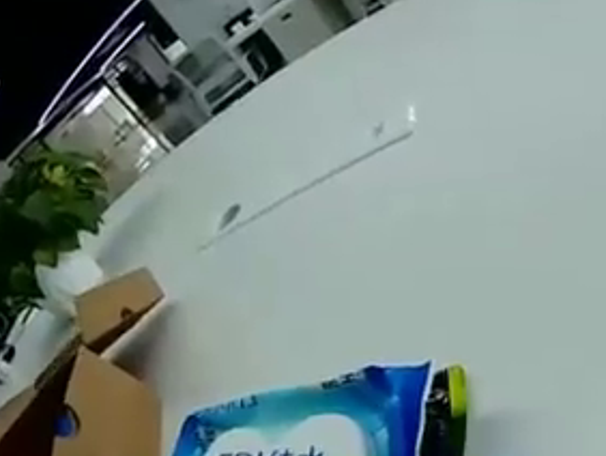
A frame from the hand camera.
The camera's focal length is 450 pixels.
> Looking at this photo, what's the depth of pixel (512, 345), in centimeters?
19.4cm
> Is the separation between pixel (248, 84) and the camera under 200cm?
nope
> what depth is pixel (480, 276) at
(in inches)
9.3in
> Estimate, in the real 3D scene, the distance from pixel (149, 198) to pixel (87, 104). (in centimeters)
593.7cm
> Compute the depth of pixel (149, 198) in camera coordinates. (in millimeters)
985mm
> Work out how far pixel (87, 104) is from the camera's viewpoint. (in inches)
232.2in
